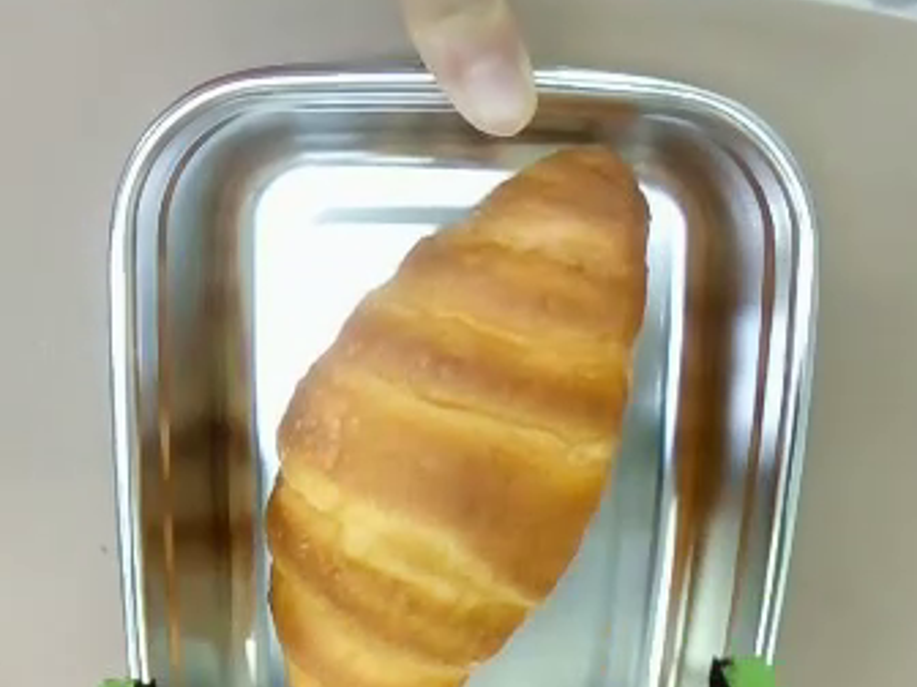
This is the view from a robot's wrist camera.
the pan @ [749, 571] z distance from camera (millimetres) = 185
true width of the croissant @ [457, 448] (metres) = 0.063
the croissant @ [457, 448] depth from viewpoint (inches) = 7.2
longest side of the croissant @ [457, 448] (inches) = 4.9
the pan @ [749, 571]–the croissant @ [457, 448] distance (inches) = 2.5
